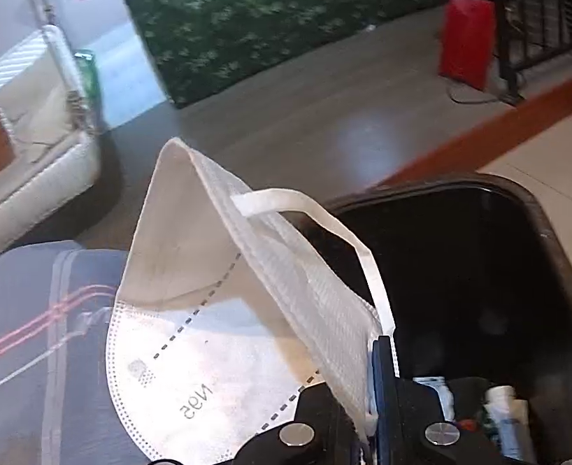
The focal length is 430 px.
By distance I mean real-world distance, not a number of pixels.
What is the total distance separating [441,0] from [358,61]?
3.174 ft

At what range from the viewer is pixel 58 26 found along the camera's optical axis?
1500 millimetres

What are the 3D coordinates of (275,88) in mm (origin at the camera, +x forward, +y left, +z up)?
(1923, 63, 664)

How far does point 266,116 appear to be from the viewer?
1.716 meters

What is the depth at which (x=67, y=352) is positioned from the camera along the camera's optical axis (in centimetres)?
28.4

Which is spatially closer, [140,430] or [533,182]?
[140,430]

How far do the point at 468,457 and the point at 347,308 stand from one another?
0.210 feet

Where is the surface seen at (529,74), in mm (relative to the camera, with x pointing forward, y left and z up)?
(1299, -853, 589)

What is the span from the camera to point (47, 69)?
145.1cm

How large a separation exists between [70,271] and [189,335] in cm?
25.6

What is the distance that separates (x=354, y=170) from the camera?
1.224 m

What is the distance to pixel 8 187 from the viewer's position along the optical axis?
4.128ft

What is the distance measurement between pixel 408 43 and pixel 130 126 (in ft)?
5.135

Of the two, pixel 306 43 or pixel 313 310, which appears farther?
pixel 306 43

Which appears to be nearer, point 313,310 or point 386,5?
point 313,310

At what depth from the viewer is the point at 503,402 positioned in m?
0.346

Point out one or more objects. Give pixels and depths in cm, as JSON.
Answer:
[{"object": "bin", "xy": [505, 266], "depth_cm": 33.8}]

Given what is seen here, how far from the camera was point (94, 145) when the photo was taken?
1.320 meters
